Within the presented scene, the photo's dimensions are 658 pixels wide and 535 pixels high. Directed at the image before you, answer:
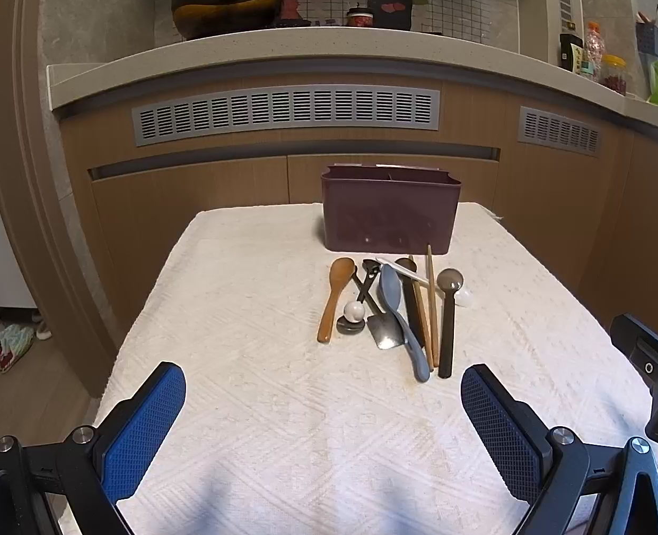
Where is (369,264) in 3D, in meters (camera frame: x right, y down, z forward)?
(0.052, -0.004, 0.412)

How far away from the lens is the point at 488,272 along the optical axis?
0.40 m

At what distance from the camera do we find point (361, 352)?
290mm

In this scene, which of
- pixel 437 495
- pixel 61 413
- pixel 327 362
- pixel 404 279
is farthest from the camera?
pixel 61 413

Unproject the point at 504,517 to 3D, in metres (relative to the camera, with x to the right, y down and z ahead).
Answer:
(0.118, 0.166, 0.145)

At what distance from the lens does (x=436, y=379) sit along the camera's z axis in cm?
25.9

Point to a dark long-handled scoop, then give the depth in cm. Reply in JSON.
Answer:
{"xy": [448, 323], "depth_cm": 30.8}

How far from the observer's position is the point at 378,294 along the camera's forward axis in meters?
0.36

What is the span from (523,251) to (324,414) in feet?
1.31

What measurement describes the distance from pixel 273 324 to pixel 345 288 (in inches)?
3.85

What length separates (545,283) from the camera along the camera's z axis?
37.4cm

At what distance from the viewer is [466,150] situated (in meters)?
0.59

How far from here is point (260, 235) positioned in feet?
1.62

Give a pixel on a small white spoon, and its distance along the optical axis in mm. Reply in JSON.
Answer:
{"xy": [354, 311], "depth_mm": 317}

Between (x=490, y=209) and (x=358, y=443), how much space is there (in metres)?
0.61

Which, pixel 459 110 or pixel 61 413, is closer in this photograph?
pixel 459 110

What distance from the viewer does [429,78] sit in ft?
1.66

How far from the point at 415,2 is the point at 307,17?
38.4 cm

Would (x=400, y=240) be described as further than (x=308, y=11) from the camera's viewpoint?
No

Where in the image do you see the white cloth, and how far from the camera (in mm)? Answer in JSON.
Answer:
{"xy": [268, 440], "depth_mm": 211}
